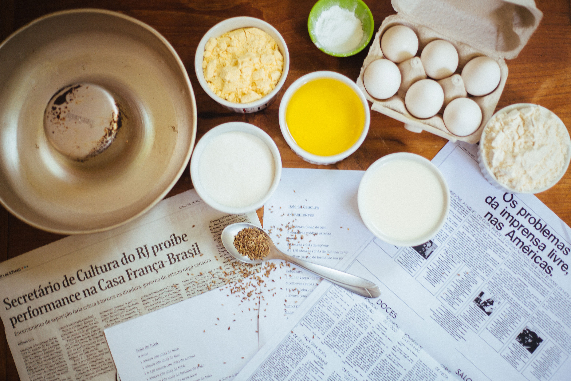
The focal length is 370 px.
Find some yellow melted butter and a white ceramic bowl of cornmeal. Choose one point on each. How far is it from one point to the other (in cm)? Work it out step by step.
Yellow melted butter: pixel (325, 117), depth ≈ 43.4 cm
White ceramic bowl of cornmeal: pixel (230, 27), depth ≈ 41.9 cm
Difference in the image plane ≈ 14.7 cm
Depth difference = 43.4 − 41.9 = 1.5 cm
Distance = √(difference in the image plane² + depth difference²) = √(14.7² + 1.5²) = 14.8 cm
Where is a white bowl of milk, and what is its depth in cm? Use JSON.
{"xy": [403, 198], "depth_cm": 43.8}
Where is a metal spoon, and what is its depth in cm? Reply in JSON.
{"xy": [310, 266], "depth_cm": 43.8}
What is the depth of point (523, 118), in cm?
41.8
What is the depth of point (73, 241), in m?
0.46
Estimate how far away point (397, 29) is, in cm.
41.8
